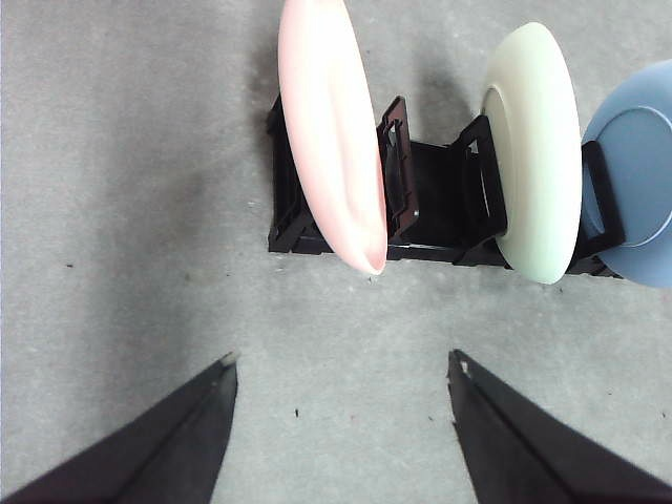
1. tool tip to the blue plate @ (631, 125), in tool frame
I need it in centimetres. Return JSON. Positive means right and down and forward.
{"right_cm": 24.4, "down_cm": -3.0, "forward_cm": 31.6}
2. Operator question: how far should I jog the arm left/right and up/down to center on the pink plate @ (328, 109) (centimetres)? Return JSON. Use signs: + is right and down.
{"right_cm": -0.9, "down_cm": -5.4}
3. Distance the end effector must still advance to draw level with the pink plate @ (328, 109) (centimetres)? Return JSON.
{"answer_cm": 14.6}
